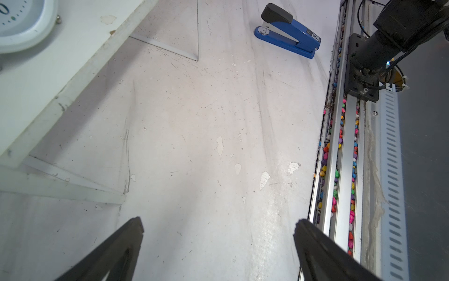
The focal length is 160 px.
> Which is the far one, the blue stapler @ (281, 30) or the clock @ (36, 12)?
The blue stapler.
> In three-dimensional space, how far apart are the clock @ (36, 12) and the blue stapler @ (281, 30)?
40.5 cm.
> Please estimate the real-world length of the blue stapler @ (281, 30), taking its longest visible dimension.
13.9 cm.
